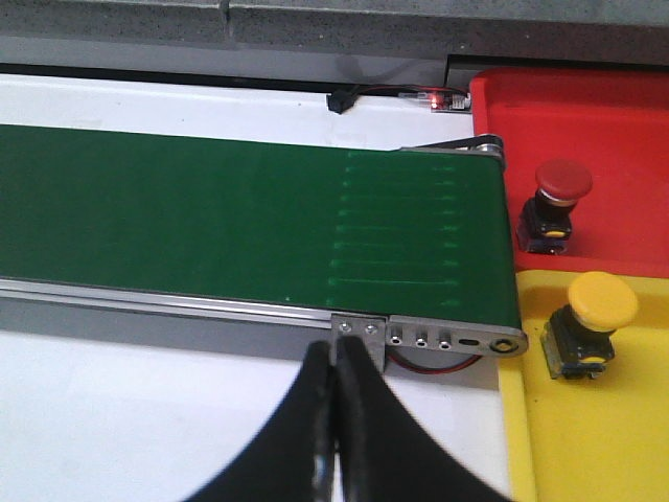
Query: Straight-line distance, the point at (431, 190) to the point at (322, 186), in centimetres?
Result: 7.7 cm
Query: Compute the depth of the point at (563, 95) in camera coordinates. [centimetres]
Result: 50.7 cm
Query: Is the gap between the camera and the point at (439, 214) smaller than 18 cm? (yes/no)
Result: No
